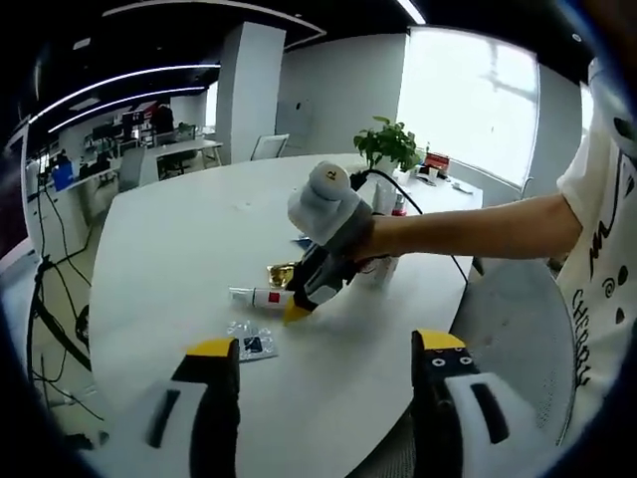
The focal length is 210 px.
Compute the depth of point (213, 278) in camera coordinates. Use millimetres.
326 mm.
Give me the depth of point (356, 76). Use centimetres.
225.2 cm.
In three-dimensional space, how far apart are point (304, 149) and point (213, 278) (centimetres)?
333.5 cm.
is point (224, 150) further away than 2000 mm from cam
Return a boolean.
True
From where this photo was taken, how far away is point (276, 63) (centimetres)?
220.3 cm.
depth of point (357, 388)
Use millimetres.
199 mm.
